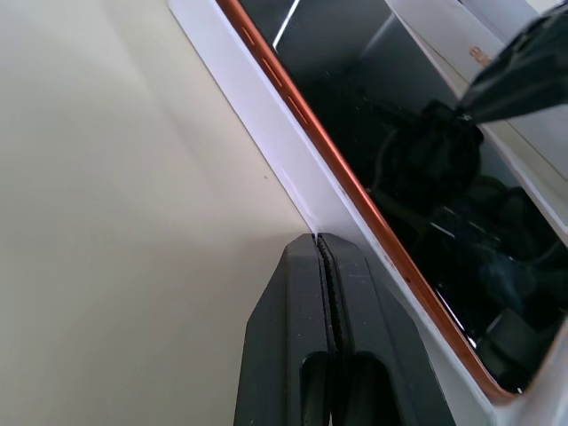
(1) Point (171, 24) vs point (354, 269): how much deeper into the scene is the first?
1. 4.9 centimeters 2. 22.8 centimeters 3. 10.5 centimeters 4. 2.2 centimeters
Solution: 1.
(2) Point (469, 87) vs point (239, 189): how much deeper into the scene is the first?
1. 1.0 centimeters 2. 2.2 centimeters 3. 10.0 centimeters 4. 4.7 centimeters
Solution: 2.
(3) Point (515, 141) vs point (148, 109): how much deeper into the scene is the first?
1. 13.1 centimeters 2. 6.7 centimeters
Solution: 2.
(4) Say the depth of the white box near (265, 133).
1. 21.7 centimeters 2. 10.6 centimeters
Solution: 2.
